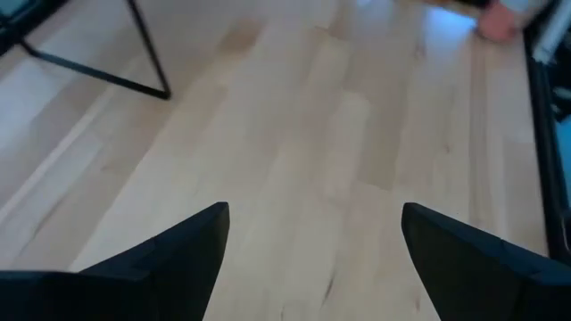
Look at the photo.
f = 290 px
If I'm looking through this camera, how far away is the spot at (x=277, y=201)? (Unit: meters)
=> 0.318 m
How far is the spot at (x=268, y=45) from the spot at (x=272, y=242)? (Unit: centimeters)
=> 28.9 cm
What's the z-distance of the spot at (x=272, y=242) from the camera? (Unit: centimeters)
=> 29.7 cm
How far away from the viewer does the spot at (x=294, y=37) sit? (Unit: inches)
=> 17.4 in
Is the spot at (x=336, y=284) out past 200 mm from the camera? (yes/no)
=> Yes
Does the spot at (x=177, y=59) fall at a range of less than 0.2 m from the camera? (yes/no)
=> No
